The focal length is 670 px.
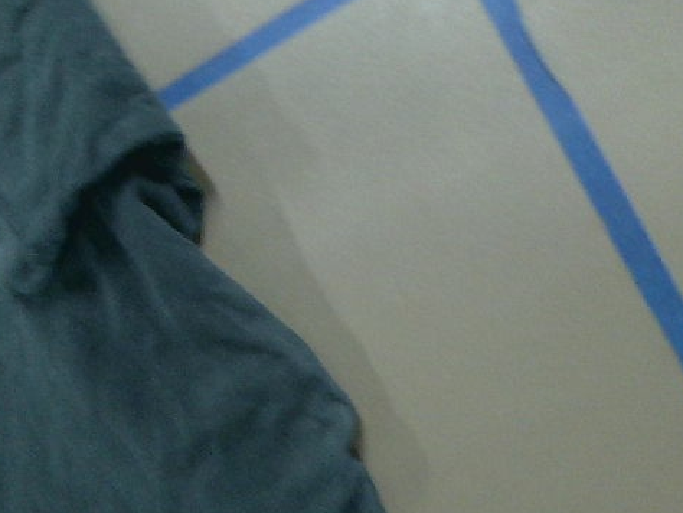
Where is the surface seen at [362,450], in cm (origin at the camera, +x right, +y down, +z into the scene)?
(0.7, 6.3, 21.9)

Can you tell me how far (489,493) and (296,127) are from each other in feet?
0.445

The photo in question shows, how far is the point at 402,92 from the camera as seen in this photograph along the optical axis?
0.734ft

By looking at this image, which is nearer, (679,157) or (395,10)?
(679,157)

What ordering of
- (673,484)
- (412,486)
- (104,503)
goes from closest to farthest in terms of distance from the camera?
(673,484)
(412,486)
(104,503)

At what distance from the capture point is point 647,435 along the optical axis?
197 mm

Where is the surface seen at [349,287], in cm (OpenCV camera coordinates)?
(0.3, 1.0, 22.4)

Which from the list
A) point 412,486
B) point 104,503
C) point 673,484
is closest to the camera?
point 673,484

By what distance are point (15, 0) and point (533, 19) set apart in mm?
182

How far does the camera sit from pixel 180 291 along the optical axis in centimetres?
23.4

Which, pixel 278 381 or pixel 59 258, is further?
pixel 59 258

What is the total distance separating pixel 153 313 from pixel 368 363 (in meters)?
0.080

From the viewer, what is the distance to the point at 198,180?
24.1 cm

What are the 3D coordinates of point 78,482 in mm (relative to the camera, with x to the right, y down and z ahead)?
(-95, 81, 239)

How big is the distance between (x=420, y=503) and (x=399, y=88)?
5.34 inches

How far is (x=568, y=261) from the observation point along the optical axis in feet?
0.676

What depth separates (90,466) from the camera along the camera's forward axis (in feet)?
0.784

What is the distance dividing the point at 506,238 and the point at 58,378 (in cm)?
16.7

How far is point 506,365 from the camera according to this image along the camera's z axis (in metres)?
0.208

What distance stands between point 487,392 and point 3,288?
7.21 inches

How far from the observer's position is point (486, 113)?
0.216 m

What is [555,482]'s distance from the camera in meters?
0.202

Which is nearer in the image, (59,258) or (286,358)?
(286,358)
